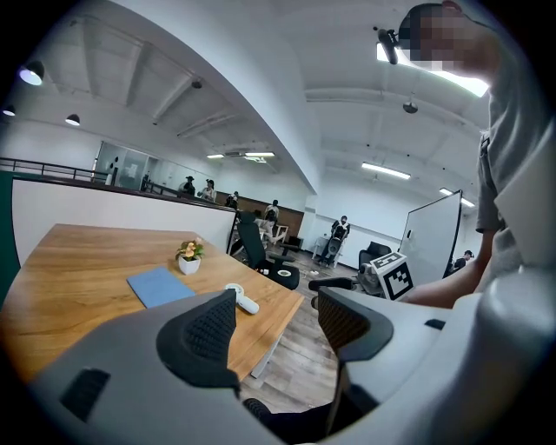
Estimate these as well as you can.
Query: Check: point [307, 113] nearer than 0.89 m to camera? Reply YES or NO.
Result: NO
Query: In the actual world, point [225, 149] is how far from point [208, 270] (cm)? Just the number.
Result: 628.2
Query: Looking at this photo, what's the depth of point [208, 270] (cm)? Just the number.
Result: 55.5
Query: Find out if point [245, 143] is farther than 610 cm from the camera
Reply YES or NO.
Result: NO
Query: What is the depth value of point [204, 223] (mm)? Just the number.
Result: 1113
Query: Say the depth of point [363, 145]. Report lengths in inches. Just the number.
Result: 108.9
